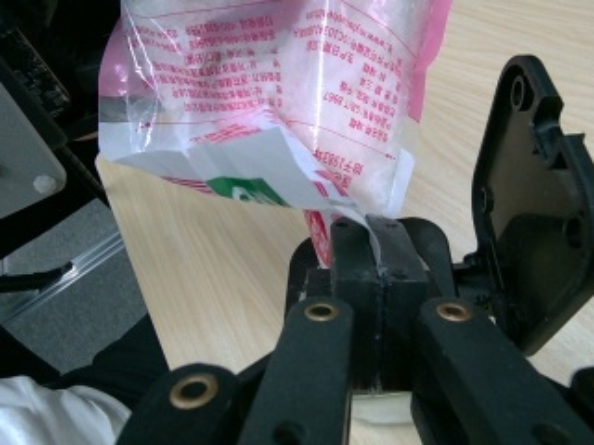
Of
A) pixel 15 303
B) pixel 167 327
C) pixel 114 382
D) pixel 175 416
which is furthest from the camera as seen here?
pixel 15 303

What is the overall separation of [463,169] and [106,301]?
1.195 metres

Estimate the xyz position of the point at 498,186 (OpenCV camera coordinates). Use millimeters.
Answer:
(71, -13, 137)

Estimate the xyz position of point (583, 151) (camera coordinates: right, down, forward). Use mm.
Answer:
(61, -15, 81)

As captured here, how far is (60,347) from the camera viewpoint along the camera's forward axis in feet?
3.902

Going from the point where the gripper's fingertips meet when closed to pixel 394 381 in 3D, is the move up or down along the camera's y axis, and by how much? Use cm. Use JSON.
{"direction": "down", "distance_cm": 2.6}

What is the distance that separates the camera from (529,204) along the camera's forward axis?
10.9cm

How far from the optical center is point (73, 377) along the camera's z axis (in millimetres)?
402

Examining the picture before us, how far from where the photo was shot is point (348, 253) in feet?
0.298

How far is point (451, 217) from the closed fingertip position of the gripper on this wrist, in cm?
17.9

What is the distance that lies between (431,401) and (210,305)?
24.9cm

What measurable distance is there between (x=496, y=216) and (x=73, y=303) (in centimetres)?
138.4

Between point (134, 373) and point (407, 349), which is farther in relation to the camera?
point (134, 373)

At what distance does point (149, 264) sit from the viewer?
0.352 m

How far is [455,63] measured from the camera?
357mm

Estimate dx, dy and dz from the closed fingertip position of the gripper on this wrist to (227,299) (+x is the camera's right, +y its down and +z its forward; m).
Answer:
(-0.068, 0.050, 0.189)

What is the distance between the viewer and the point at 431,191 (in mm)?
286

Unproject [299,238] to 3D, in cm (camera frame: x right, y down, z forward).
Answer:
(0.3, 1.2, 30.6)

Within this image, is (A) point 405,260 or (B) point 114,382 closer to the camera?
(A) point 405,260

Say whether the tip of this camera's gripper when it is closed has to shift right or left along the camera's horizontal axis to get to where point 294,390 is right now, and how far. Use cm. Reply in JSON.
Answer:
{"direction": "left", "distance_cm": 1.8}

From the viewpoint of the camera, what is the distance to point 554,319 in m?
0.093

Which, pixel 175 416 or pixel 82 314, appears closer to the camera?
pixel 175 416

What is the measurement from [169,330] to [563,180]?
278mm

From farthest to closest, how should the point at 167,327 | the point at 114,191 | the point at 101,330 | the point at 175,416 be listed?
the point at 101,330, the point at 114,191, the point at 167,327, the point at 175,416

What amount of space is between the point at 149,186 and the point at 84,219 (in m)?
1.245

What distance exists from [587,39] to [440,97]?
0.419 ft

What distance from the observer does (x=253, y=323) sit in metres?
0.279
